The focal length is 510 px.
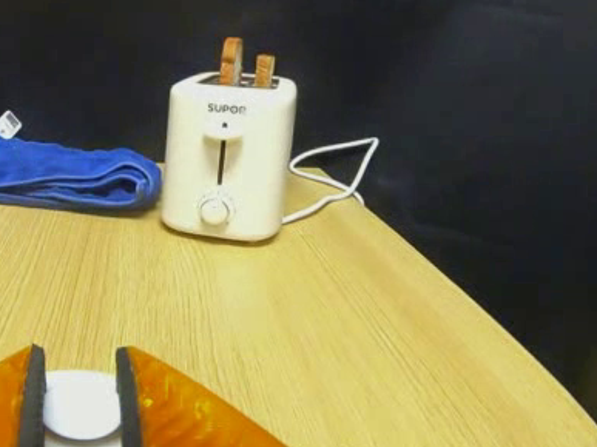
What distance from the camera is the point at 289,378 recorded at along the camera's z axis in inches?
11.64

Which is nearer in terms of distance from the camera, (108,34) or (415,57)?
(108,34)

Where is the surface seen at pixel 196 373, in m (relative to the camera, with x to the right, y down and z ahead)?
(-0.053, 0.104, 0.286)

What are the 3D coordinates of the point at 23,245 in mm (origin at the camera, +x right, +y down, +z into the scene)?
(-242, 29, 394)

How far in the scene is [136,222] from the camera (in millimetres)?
484

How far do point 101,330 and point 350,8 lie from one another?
51.5 centimetres

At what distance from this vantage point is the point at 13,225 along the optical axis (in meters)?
0.43

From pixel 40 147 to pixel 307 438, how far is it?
52.6 centimetres

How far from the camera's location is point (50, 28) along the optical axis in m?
0.52

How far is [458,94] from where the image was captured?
0.66 meters

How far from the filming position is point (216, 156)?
431 millimetres

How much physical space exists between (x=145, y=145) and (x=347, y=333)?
427 mm

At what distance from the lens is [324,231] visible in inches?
20.43

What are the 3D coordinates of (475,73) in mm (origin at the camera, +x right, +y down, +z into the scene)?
(269, -211, 643)

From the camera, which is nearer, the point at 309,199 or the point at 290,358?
the point at 290,358

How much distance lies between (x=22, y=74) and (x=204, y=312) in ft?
1.50

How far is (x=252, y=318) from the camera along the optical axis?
1.164 feet

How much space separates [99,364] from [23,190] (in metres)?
0.31

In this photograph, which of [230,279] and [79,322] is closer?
[79,322]

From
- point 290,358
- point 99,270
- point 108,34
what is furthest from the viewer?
point 108,34

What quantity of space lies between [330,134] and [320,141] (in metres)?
0.02

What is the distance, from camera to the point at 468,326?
0.37 m

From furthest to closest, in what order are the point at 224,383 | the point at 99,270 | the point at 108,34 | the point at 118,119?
the point at 118,119 > the point at 108,34 > the point at 99,270 > the point at 224,383
